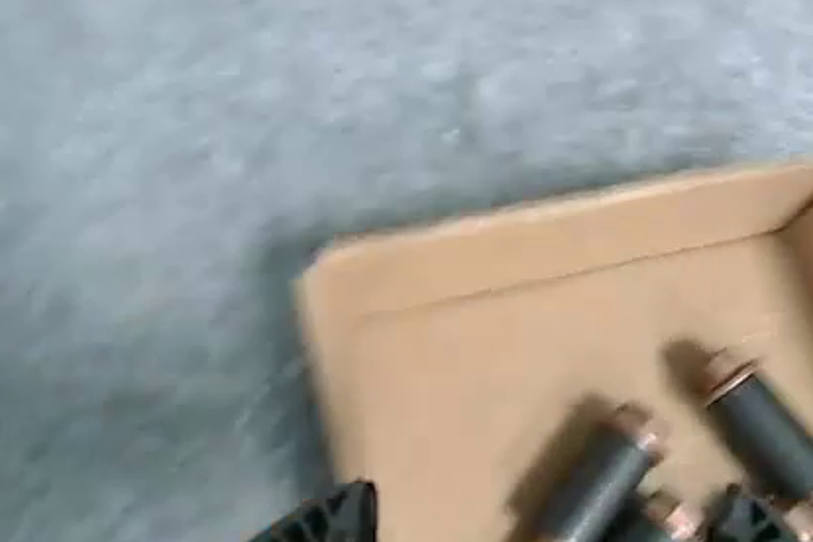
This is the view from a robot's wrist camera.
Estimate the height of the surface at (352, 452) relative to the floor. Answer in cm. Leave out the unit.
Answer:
4
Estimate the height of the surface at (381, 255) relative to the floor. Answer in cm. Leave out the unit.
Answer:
4
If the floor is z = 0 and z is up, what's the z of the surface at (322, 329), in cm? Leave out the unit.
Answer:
4
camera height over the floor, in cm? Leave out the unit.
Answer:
23
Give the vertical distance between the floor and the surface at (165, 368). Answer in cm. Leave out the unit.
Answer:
0
